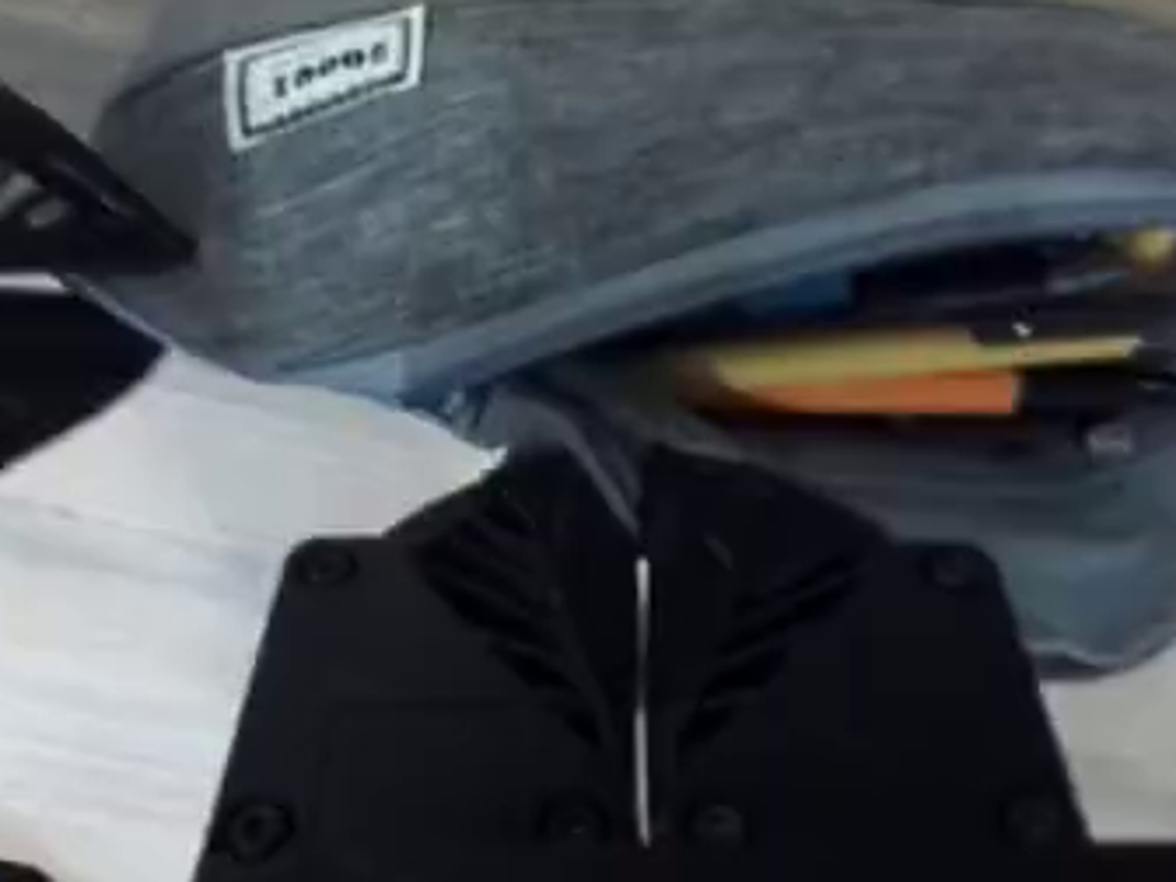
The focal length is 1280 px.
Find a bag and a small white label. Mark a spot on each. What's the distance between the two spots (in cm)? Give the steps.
Bag: at (505, 187), depth ≈ 20.9 cm
Small white label: at (295, 78), depth ≈ 22.5 cm
Offset in the image plane ≈ 4.4 cm
Depth offset = 22.5 − 20.9 = 1.6 cm
Distance = √(offset in the image plane² + depth offset²) = √(4.4² + 1.6²) = 4.7 cm
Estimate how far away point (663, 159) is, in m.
0.207
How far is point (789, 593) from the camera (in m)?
0.167
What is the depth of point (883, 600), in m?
0.164
